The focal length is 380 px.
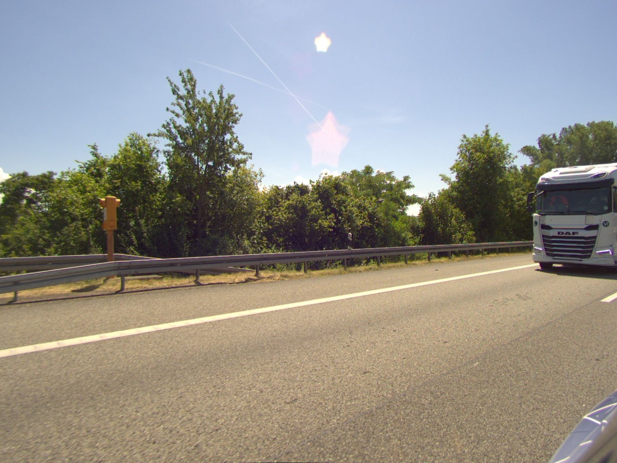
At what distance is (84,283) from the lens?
942cm

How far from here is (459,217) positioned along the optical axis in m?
27.4

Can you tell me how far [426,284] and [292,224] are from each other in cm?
816

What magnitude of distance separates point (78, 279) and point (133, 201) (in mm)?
5780

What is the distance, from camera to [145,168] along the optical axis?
1370 centimetres

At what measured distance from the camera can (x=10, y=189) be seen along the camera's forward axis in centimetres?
1134

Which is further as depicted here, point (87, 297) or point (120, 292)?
point (120, 292)

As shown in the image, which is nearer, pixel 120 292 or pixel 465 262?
pixel 120 292

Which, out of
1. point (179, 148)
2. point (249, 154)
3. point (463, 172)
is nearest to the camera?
point (179, 148)

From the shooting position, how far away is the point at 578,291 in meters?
9.34

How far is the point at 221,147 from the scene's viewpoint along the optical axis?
14.7 meters

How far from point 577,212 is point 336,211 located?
32.3ft

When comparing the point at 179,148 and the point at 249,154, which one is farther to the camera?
the point at 249,154

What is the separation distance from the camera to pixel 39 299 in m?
7.36

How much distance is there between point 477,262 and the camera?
16.8 metres

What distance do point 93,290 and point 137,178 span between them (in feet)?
20.7

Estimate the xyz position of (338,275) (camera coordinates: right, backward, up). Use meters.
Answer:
(0.90, -11.93, -1.31)

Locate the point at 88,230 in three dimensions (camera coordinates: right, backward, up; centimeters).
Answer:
(-678, -1149, 4)

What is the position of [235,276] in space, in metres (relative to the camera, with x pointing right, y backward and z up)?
(-2.03, -10.56, -1.20)

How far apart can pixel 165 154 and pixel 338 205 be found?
8820mm

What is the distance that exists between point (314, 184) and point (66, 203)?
12430 millimetres

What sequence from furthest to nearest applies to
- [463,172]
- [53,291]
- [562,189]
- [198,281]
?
[463,172], [562,189], [198,281], [53,291]

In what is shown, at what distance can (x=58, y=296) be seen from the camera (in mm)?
7630
